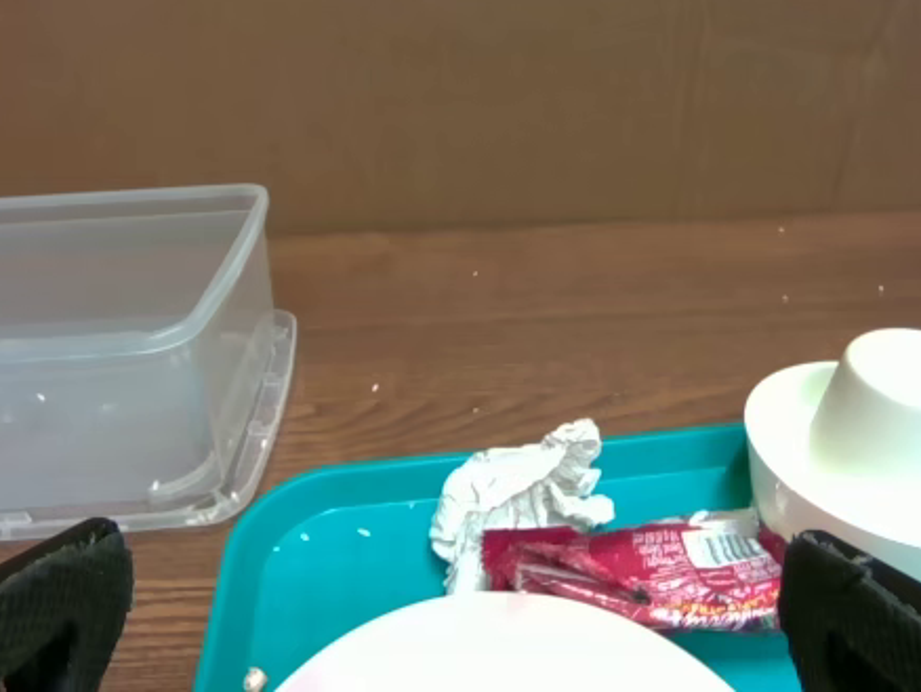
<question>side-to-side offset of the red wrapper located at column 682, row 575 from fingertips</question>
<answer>9.1 centimetres to the right.</answer>
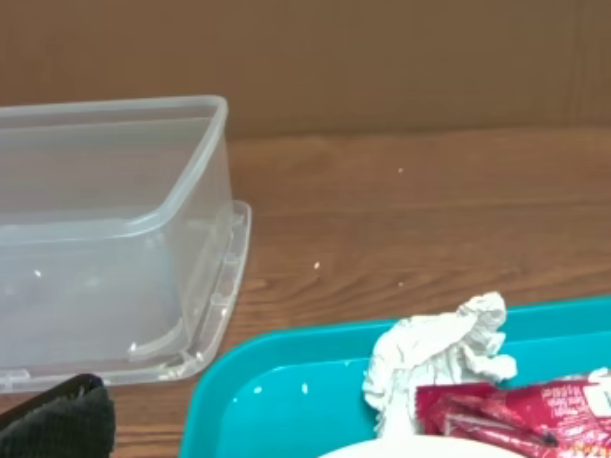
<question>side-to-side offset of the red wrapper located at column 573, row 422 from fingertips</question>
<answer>9.1 centimetres to the right.</answer>
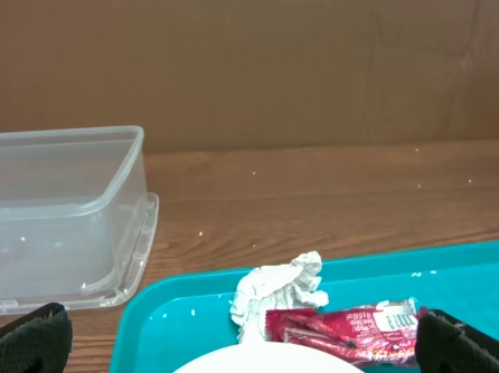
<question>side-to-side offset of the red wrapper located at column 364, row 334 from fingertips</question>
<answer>9.1 centimetres to the right.</answer>
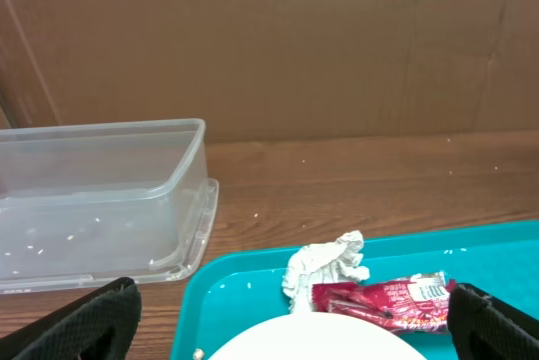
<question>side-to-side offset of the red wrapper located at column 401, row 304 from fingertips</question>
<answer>9.1 centimetres to the right.</answer>
